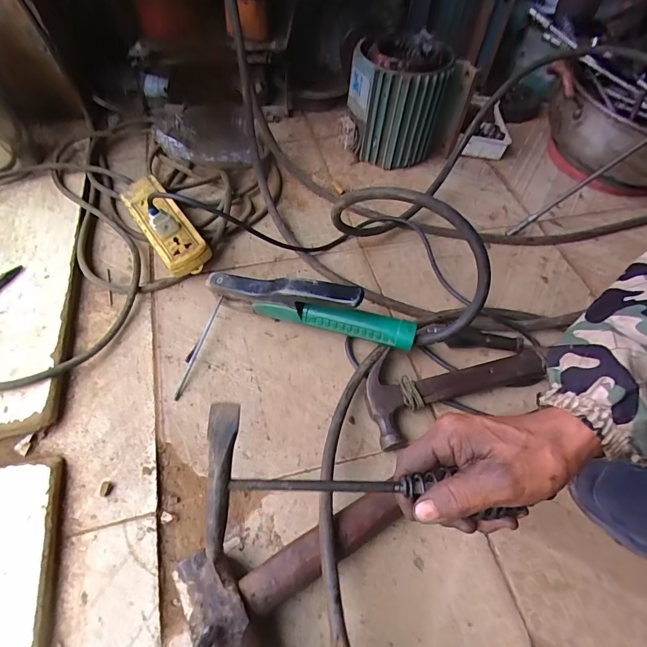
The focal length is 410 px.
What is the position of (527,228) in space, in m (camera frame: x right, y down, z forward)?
(0.324, -0.151, 0.646)

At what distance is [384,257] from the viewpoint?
600mm

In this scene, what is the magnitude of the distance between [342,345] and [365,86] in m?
0.472

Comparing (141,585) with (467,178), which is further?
(467,178)

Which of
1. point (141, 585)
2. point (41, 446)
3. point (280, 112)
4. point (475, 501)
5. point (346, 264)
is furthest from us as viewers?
point (280, 112)

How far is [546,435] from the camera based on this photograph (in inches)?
10.89

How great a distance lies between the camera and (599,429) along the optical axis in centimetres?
27.2

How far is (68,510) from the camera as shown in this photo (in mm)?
396

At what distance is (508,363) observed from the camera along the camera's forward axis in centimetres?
47.4

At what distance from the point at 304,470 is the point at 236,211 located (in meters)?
0.415

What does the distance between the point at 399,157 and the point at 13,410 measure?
677mm

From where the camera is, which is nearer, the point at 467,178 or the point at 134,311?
the point at 134,311

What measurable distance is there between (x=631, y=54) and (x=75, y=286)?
94.6 centimetres

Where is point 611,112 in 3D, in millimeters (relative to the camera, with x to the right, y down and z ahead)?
(453, -332, 637)

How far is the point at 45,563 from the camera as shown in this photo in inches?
14.13

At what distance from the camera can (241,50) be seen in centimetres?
64.5

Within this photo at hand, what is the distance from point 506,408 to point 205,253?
424 millimetres

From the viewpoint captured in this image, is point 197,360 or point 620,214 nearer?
point 197,360

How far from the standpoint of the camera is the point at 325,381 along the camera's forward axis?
18.78 inches

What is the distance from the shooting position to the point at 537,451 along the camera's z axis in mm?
267

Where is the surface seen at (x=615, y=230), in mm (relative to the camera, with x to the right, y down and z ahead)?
(469, -148, 651)

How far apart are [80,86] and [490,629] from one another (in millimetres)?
976

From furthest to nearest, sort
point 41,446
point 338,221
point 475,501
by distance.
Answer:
point 338,221 > point 41,446 > point 475,501
